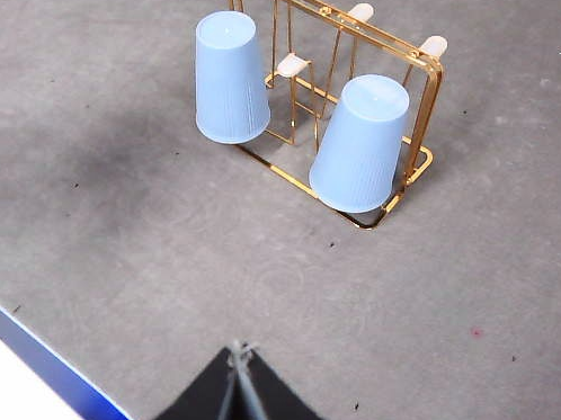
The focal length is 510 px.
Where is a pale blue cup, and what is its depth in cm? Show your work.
Location: (231, 99)
Edges: (196, 78), (263, 76)
Size in the image = √((263 - 196)² + (78 - 76)²) = 67 px
Physical size ≈ 6.5 cm
Depth = focal length × physical size / size in the image = 510 × 6.5 / 67 = 49.5 cm
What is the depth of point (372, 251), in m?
0.518
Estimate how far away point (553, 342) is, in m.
0.462
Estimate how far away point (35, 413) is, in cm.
46.4
